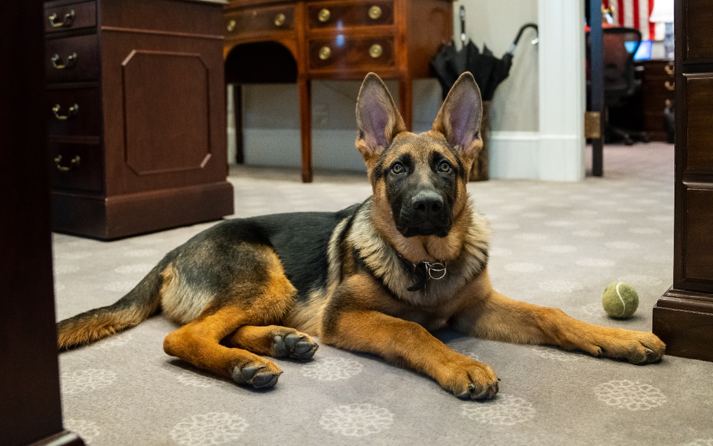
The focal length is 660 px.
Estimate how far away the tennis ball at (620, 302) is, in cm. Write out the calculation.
Endpoints: (601, 299), (638, 299)
True size ≈ 11.1 cm
Size in pixels = 638 − 601 = 37 px
Depth = focal length × true size / size in pixels = 660 × 11.1 / 37 = 198.0 cm
